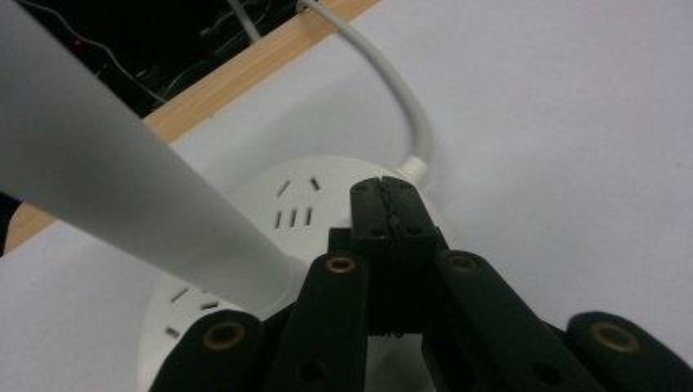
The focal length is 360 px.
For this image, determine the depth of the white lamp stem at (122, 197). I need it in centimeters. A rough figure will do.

The camera is 6 centimeters from the white lamp stem at (122, 197).

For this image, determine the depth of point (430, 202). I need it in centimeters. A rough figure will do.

The camera is 15 centimeters from point (430, 202).

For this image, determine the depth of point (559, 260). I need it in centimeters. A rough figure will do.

The camera is 12 centimeters from point (559, 260).

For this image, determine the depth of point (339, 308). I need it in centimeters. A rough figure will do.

The camera is 6 centimeters from point (339, 308).

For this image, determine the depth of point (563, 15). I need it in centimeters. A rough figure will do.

The camera is 18 centimeters from point (563, 15).

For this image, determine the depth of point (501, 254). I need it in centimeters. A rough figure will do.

The camera is 13 centimeters from point (501, 254).

